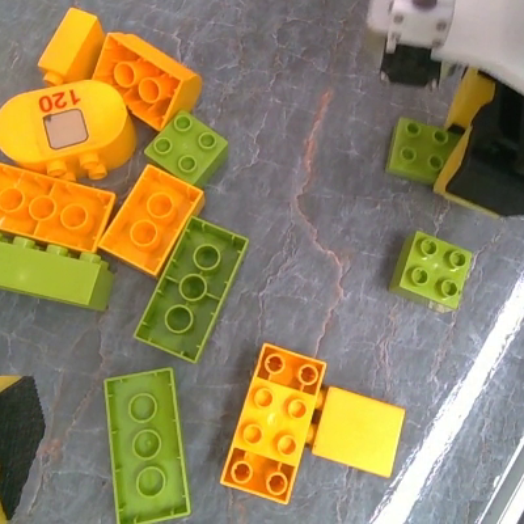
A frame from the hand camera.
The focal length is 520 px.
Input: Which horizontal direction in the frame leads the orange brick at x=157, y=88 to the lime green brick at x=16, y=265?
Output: Left.
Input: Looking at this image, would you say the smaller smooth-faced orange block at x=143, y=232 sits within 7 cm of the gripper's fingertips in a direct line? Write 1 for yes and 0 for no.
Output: 0
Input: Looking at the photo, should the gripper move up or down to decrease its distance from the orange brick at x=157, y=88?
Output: Up.
